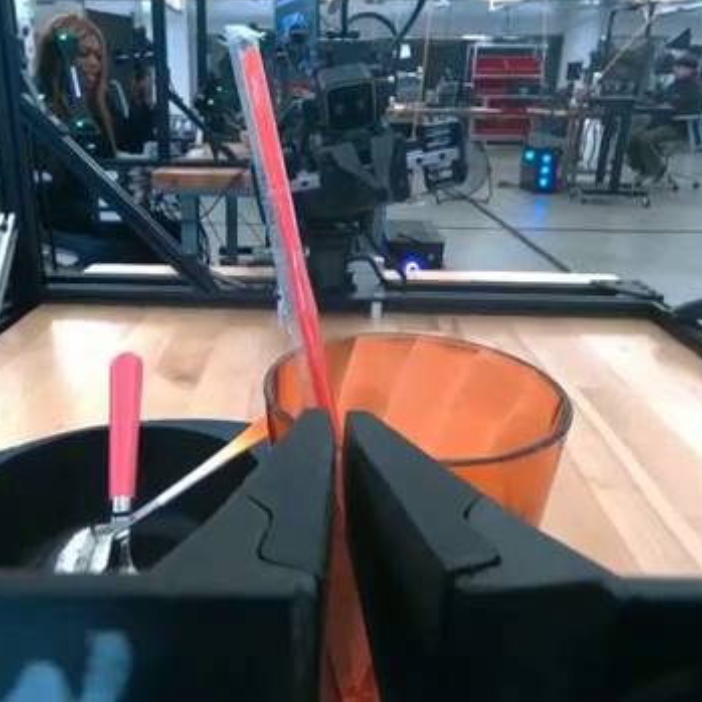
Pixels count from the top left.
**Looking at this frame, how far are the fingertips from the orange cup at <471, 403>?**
The orange cup at <471, 403> is 5.1 inches away.

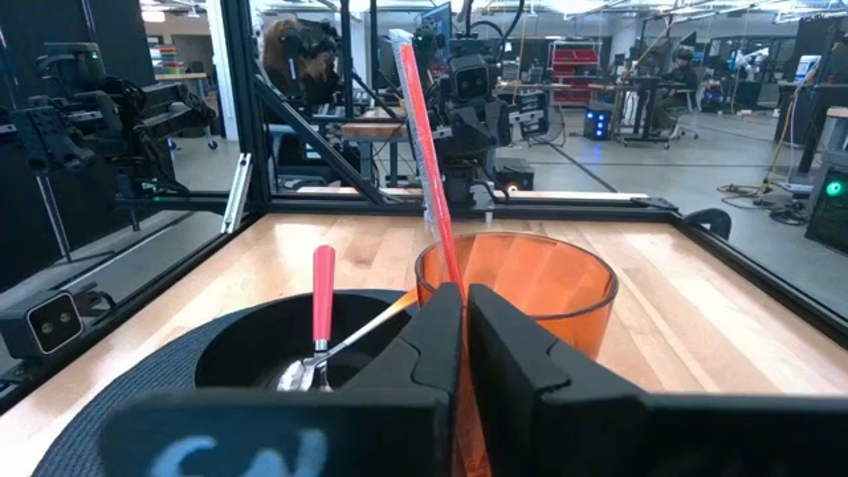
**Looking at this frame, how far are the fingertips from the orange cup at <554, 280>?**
The orange cup at <554, 280> is 5.1 inches away.

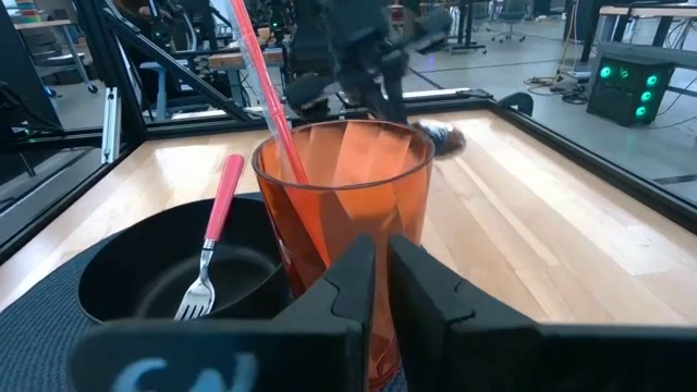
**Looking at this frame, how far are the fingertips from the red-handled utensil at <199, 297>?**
The red-handled utensil at <199, 297> is 9.8 inches away.

